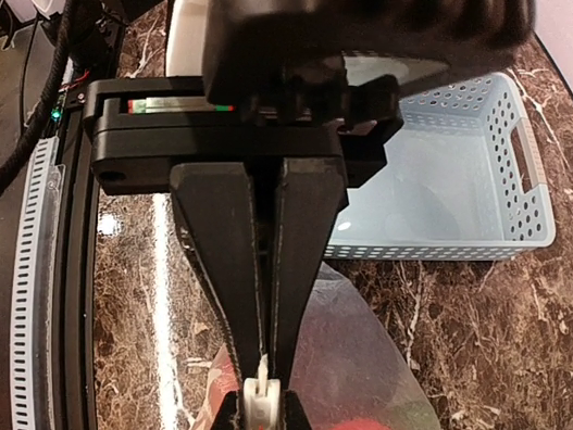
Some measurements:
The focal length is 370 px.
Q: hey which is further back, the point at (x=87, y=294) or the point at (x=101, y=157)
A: point at (x=87, y=294)
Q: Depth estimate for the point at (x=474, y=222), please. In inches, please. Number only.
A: 15.3
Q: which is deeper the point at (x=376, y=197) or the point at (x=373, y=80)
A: point at (x=376, y=197)
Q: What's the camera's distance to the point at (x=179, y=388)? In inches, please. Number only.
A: 13.2
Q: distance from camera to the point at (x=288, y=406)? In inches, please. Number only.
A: 3.2
